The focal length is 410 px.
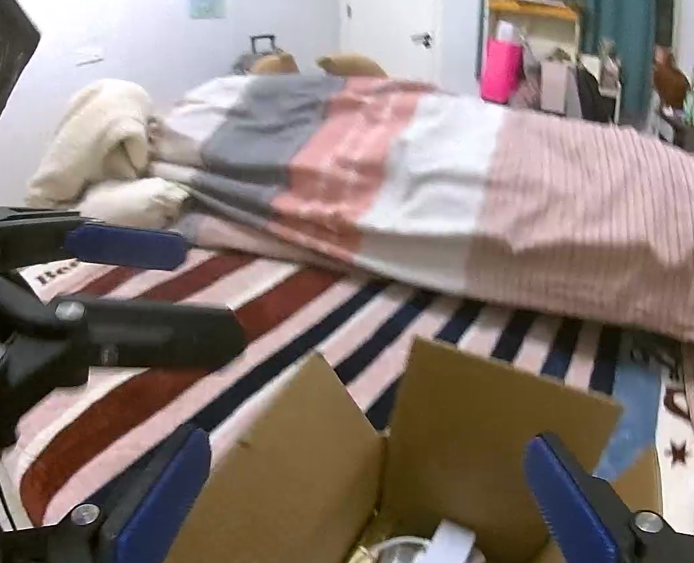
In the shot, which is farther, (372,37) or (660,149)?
(372,37)

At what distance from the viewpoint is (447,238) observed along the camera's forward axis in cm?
51.4

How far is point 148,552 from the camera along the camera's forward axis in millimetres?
66

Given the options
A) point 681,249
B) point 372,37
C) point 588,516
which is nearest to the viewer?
point 588,516

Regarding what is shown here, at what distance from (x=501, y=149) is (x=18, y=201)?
2.295 metres

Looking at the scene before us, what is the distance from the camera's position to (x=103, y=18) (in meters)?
1.645

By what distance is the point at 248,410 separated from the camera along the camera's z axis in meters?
0.395

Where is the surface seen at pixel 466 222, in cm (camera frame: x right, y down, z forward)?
(15.1, -7.7, 50.3)

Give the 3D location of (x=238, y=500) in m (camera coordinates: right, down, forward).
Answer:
(-0.050, 0.097, 0.161)

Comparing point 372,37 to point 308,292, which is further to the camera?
point 372,37

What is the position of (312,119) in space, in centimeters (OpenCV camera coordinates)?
(-6.3, -28.9, 69.1)

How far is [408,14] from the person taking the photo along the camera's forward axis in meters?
2.708

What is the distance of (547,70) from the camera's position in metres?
2.030

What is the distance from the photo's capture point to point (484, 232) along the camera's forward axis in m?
0.486

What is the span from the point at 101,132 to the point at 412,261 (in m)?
0.651

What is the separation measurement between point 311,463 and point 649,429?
0.382 meters

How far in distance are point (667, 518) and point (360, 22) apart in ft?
11.962

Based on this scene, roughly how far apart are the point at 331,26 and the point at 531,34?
1670 millimetres

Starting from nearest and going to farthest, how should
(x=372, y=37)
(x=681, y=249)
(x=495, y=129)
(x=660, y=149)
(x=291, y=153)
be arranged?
(x=681, y=249) < (x=660, y=149) < (x=495, y=129) < (x=291, y=153) < (x=372, y=37)

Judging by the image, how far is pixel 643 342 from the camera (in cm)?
46.1

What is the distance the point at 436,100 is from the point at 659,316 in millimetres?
509

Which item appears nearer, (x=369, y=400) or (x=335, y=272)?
(x=369, y=400)

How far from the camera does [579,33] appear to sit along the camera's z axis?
1.911 meters
